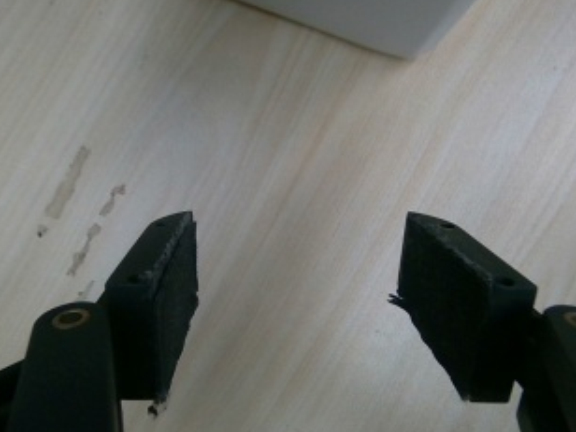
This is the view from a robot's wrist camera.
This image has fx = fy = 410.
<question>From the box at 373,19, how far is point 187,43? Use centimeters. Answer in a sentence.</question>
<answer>The vector from the box at 373,19 to point 187,43 has a length of 9.0 cm.</answer>
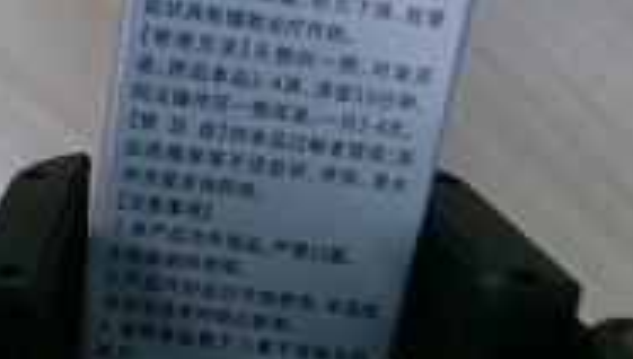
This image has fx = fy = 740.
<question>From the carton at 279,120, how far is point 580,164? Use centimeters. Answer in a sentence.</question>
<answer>The vector from the carton at 279,120 to point 580,164 has a length of 12.0 cm.</answer>
